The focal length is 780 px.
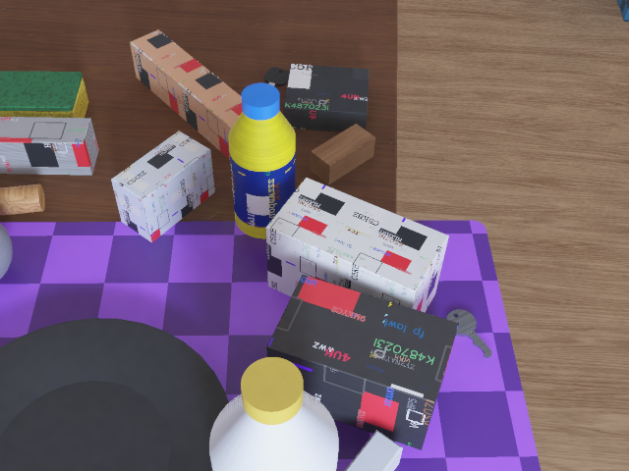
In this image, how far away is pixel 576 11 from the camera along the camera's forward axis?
2.414 m

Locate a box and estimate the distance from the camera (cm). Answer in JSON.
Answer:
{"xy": [353, 247], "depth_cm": 59.2}

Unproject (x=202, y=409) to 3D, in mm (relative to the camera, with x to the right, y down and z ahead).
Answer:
(-82, 128, 570)

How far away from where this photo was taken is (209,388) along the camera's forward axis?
57.7 centimetres

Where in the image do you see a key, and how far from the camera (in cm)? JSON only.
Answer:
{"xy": [276, 77], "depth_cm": 84.8}

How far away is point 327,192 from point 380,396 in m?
0.178

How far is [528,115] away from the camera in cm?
208.2

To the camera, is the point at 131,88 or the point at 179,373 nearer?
the point at 179,373

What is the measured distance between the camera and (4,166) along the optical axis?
737mm

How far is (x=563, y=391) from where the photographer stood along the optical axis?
60.42 inches

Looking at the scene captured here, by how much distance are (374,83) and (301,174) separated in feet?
0.532

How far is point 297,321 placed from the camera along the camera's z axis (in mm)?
554

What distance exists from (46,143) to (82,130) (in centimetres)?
3.4

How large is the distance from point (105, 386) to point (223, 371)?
3.53 inches

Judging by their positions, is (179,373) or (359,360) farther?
(179,373)

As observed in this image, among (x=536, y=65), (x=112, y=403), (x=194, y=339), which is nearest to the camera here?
(x=112, y=403)

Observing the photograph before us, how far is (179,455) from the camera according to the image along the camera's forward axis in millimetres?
554

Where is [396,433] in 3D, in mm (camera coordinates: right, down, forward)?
(59, 143, 562)

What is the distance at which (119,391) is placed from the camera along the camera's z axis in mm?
590
